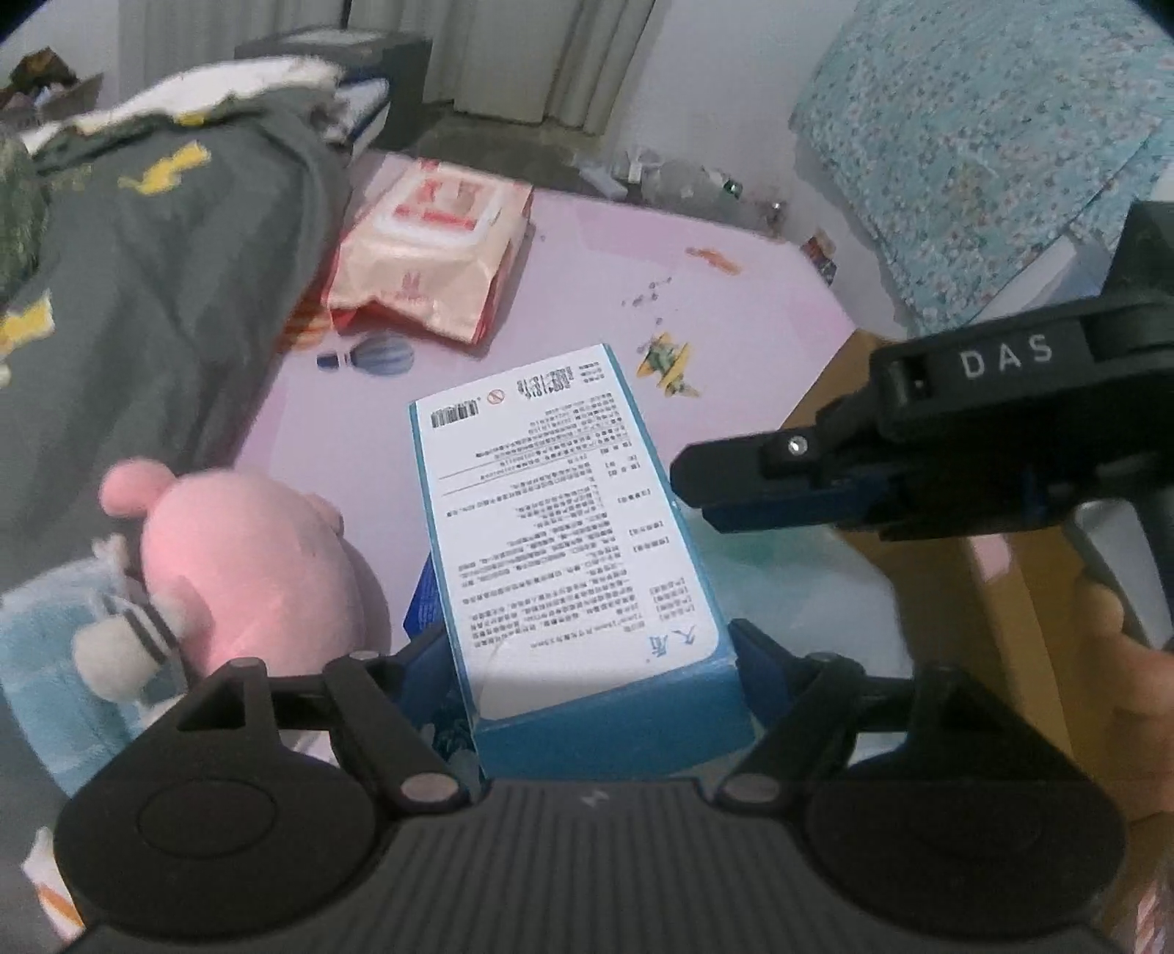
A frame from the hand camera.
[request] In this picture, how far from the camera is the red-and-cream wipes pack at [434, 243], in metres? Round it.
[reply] About 0.30 m.
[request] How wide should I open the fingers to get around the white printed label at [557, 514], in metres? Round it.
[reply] About 0.06 m.
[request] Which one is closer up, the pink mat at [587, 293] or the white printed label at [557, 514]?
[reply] The white printed label.
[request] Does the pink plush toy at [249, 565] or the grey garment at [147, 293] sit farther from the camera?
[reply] The grey garment.
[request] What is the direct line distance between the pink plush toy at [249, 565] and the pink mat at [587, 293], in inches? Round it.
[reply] About 13 in.
